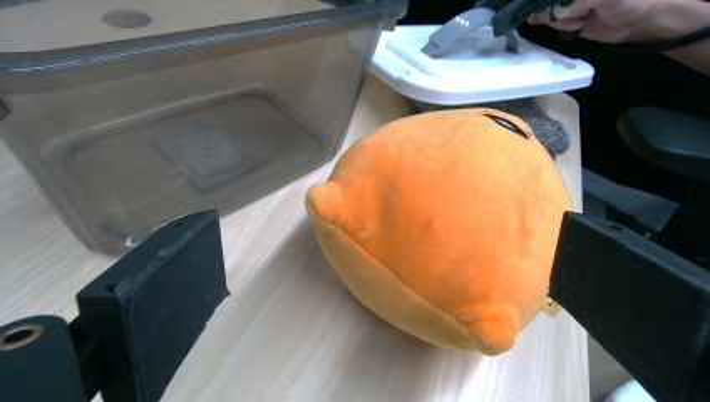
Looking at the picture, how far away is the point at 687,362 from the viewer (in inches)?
2.55

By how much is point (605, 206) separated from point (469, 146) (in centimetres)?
155.7

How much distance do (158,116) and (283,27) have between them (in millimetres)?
68

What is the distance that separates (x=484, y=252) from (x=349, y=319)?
97mm

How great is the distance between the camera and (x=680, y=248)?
0.429 m

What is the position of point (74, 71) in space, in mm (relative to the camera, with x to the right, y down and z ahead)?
(-91, -42, 116)

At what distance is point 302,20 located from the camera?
0.172 metres

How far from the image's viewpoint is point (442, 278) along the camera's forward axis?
0.147 metres

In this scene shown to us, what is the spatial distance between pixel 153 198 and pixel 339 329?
0.405 ft

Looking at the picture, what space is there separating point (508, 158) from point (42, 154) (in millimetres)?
195

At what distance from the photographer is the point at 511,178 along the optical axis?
16.2 centimetres

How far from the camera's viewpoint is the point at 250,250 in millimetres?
230

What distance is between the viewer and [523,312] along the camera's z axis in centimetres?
15.3

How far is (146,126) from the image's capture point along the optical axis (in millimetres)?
159

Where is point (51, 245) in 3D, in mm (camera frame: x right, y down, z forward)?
(-175, 25, 207)

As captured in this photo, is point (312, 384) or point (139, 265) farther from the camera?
point (312, 384)

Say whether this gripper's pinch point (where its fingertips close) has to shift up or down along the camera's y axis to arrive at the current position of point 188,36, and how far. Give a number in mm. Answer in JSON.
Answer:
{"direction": "up", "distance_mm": 72}

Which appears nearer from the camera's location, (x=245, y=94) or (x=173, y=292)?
(x=173, y=292)

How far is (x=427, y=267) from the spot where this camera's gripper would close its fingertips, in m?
0.045

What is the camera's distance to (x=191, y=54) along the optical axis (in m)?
0.140

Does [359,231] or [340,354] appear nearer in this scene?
[359,231]

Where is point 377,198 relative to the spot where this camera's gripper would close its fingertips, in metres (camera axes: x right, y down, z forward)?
(0.000, -0.009, 0.048)

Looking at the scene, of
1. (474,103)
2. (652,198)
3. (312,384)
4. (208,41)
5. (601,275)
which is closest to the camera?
(601,275)

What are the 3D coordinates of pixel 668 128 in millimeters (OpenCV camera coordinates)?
(312, -73, 358)

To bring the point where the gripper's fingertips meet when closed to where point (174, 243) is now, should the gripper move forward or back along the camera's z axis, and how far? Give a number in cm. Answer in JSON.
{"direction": "back", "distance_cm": 4.0}

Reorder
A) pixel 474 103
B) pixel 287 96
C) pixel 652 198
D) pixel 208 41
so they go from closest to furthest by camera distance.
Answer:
pixel 208 41
pixel 287 96
pixel 474 103
pixel 652 198

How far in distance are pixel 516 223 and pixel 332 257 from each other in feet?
0.278
